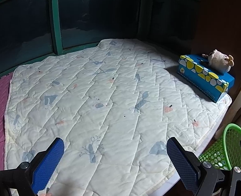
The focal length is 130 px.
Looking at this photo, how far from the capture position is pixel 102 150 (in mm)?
245

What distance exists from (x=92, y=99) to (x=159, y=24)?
2.519ft

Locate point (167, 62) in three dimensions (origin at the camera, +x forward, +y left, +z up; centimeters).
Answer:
(58.8, -23.2, 17.4)

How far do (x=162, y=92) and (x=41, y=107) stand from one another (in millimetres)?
380

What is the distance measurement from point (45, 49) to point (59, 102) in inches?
17.47

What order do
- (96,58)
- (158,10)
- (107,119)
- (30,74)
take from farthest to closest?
1. (158,10)
2. (96,58)
3. (30,74)
4. (107,119)

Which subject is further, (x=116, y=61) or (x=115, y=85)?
(x=116, y=61)

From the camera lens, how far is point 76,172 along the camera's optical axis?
0.202 m

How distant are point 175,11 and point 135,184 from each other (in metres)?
0.902

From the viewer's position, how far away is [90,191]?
0.177m

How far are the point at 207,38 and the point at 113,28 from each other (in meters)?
0.573

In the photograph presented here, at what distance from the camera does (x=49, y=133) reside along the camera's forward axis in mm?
263

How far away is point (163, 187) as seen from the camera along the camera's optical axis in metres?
0.191

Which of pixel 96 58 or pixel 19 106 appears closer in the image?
pixel 19 106

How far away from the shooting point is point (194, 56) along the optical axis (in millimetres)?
482

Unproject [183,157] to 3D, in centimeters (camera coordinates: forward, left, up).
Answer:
(7.9, -4.7, -4.3)

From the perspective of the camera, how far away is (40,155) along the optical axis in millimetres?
73

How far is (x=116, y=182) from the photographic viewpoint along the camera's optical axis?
0.636 feet

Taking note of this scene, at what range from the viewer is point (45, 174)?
0.066 meters

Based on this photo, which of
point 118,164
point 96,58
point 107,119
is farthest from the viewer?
point 96,58

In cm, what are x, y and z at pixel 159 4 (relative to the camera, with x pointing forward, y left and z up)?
(69.2, -28.4, 65.9)

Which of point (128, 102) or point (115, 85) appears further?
point (115, 85)

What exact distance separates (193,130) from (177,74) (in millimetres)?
293
